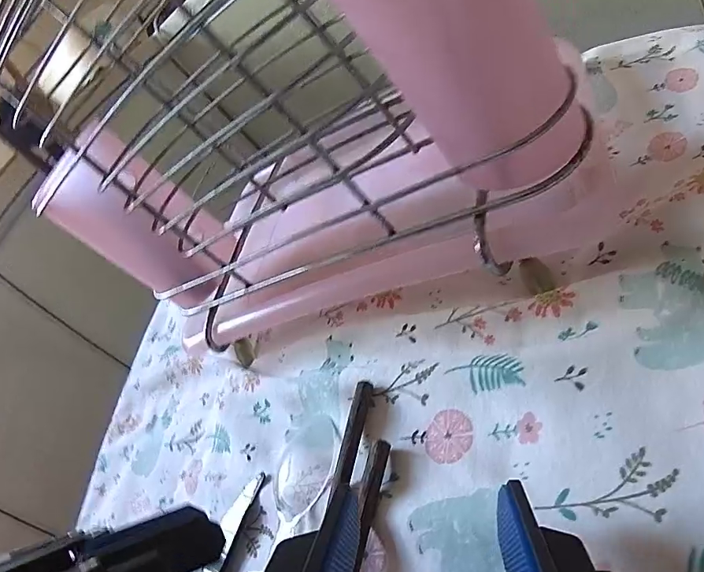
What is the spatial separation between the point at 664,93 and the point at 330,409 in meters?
0.234

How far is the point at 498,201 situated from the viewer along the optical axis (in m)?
0.174

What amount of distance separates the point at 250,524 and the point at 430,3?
0.717 feet

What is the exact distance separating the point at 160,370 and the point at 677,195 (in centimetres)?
35.9

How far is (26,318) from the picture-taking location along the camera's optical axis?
74.8 cm

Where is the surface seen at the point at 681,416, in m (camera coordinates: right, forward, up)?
(0.097, 0.116, -0.036)

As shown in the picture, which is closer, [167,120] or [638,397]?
[638,397]

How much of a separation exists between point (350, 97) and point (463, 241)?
3.498 ft

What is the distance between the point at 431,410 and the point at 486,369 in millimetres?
26

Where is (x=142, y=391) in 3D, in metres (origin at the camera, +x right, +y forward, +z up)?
(-0.176, 0.370, -0.079)

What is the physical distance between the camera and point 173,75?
1130 mm

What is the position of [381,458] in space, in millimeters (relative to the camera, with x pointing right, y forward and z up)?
(10, 177, -65)

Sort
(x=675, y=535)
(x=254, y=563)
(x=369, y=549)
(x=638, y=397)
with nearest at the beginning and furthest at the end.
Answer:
(x=675, y=535)
(x=638, y=397)
(x=369, y=549)
(x=254, y=563)

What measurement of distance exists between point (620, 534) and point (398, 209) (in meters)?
0.153

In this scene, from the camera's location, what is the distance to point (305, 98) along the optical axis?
1171 mm

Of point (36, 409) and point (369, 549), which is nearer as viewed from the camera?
point (369, 549)

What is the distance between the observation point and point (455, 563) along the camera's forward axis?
13.2 cm

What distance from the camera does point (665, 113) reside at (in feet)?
0.635

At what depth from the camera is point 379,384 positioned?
0.207 m

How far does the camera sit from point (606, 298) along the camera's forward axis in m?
0.163

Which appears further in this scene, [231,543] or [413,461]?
[231,543]

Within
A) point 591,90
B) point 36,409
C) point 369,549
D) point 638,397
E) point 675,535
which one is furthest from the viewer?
point 36,409

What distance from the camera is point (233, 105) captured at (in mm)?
1227
